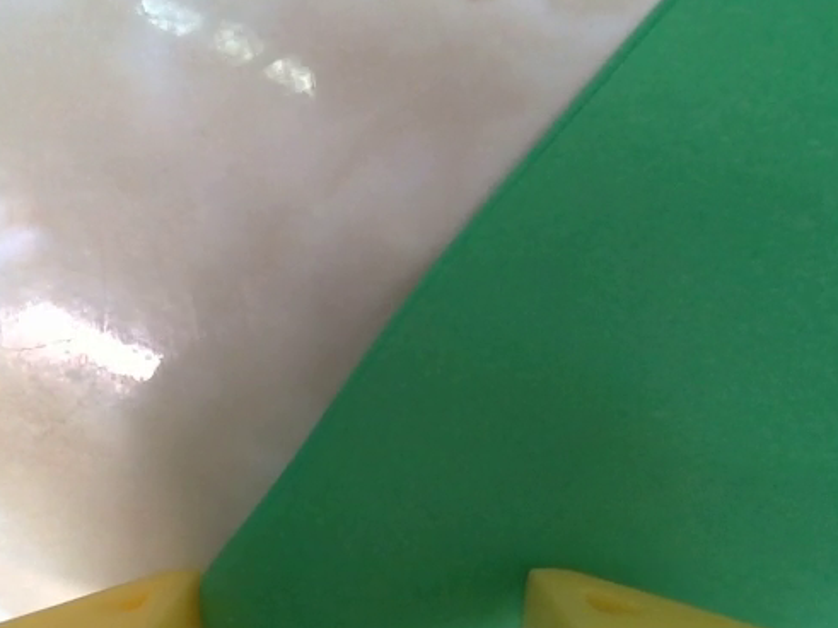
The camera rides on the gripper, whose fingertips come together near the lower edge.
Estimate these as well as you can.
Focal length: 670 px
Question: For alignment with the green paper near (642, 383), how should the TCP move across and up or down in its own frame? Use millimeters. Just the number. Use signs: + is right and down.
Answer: 32, -34

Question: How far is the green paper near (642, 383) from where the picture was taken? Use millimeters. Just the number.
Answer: 79

